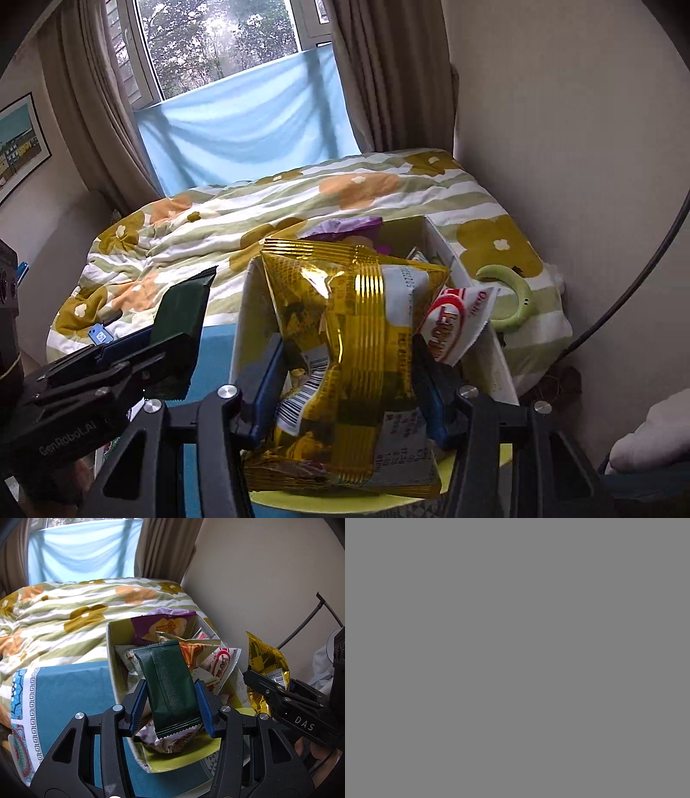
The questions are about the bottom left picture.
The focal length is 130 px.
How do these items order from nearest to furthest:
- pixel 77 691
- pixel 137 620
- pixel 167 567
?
pixel 137 620, pixel 77 691, pixel 167 567

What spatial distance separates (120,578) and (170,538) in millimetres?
619

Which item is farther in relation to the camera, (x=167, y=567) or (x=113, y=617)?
(x=167, y=567)

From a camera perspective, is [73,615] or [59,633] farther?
[73,615]

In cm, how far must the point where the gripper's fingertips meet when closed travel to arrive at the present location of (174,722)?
3.9

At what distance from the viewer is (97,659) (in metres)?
0.479

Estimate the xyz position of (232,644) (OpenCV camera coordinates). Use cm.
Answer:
(42.5, -4.2, 87.9)

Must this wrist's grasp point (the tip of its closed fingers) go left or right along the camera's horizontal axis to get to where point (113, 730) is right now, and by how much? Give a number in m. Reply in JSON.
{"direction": "left", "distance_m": 0.031}

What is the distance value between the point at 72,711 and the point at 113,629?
22.1 cm

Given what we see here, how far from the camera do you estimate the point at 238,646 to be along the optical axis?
2.723ft

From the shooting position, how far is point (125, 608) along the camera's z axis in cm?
74.3

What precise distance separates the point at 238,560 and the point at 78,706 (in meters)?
1.099

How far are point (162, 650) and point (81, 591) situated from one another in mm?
969

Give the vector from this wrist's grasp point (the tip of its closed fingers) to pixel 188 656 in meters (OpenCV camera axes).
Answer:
(0.024, -0.025, 0.064)

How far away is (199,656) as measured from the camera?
0.207m

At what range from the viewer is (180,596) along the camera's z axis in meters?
0.997

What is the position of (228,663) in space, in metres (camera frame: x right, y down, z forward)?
(0.113, 0.029, 0.252)

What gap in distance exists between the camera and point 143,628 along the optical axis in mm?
230

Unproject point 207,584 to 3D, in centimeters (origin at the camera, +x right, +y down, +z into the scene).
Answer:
(30.0, -55.9, 99.9)

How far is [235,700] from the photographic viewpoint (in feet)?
0.867

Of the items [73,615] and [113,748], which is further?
[73,615]

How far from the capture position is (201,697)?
0.329 ft

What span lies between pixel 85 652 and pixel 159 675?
529 millimetres

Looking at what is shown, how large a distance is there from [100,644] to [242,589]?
0.885 m

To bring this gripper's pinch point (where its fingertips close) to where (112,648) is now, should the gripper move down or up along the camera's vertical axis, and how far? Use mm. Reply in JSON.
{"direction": "up", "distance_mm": 38}

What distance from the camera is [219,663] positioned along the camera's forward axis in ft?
0.789

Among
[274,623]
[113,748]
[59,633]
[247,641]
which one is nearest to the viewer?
[113,748]
